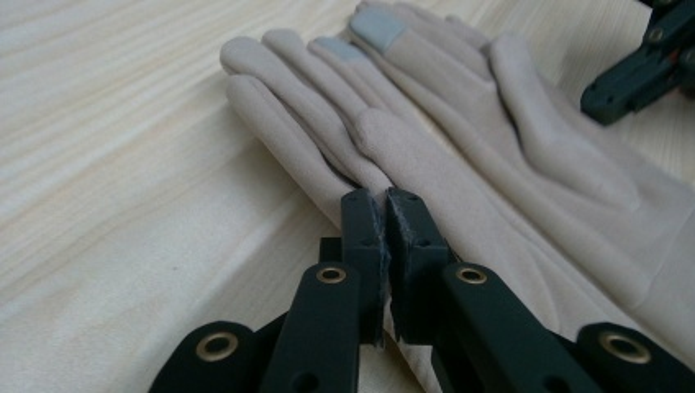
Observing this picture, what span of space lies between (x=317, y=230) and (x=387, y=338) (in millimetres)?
47

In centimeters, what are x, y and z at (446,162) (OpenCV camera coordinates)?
(4.1, -1.4, 14.6)

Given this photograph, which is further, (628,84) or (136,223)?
(628,84)

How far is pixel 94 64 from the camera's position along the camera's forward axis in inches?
5.86

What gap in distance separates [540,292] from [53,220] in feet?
0.540

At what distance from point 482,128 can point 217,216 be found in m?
0.129

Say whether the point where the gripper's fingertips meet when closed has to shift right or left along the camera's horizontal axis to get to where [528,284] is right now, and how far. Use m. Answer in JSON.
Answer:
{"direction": "right", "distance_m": 0.052}

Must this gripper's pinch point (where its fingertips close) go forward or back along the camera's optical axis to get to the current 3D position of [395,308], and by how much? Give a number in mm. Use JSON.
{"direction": "back", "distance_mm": 30}

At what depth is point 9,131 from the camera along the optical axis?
0.416ft

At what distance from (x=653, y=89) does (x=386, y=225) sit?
0.182 metres

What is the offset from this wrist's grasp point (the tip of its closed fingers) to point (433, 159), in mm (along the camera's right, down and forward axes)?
(24, -22, 25)

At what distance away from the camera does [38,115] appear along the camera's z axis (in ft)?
0.434

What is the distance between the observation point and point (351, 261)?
7.7cm

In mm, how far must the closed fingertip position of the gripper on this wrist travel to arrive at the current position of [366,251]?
38

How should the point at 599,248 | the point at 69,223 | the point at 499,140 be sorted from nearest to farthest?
the point at 69,223, the point at 599,248, the point at 499,140

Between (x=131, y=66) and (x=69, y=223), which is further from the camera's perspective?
(x=131, y=66)

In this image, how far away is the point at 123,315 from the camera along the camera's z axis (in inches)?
4.25

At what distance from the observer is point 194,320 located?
112 mm

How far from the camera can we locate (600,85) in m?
0.189

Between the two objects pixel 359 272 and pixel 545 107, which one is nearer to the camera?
pixel 359 272

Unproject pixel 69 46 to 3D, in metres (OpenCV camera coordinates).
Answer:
(-0.119, -0.064, 0.150)

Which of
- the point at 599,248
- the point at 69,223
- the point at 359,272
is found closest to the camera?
the point at 359,272

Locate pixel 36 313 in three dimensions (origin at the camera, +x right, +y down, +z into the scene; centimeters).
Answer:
(-9.1, 3.4, 10.3)

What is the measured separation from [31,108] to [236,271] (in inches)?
3.96

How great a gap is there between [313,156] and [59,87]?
10.9 centimetres

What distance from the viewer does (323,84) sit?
0.154m

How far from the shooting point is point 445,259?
77 mm
